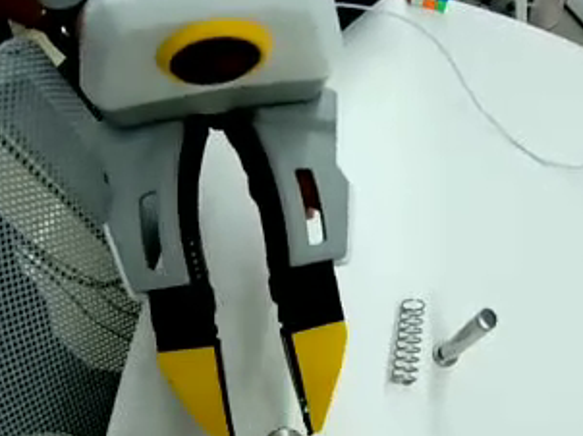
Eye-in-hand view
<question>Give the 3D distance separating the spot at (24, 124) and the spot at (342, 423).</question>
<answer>9.4 inches.</answer>
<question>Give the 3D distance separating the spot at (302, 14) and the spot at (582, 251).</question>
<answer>12.7 inches.</answer>
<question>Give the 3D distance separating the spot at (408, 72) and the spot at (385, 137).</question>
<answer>4.9 inches.</answer>
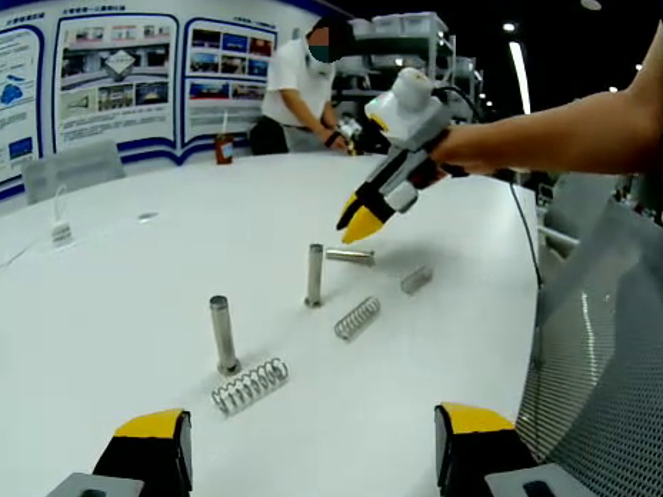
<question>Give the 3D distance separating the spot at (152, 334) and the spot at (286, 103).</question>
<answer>55.0 inches.</answer>
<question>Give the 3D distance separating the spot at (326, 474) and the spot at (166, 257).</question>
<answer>12.3 inches.</answer>
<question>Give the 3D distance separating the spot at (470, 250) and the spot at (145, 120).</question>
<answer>89.3 inches.</answer>
